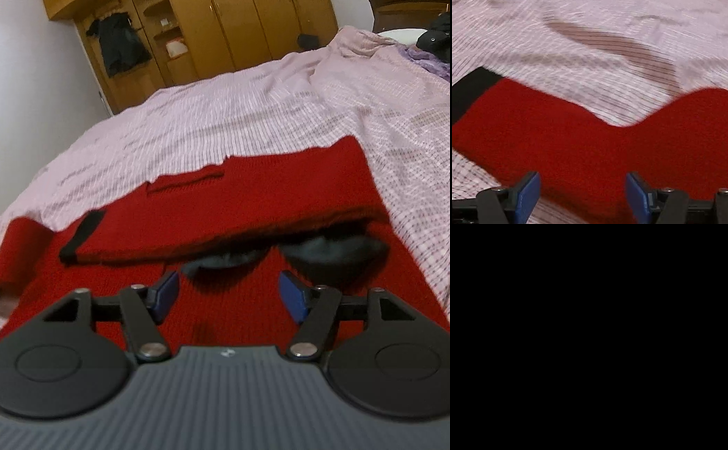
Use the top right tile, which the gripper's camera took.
Input: the camera and point x=646, y=214 less than 18cm apart? Yes or no?
Output: yes
Input: How far from the camera would you say point x=455, y=115 is in cm? Digits only.
Output: 23.1
Input: Is the black cuff at x=456, y=103 more than 53cm from where the picture was taken? Yes or no?
Output: no
Input: What's the distance to the bed at x=617, y=12 from the camera position in cm? Digits only.
Output: 48.0
Input: Depth check: which is nearer the camera, point x=513, y=200 or point x=694, y=42?
Output: point x=513, y=200
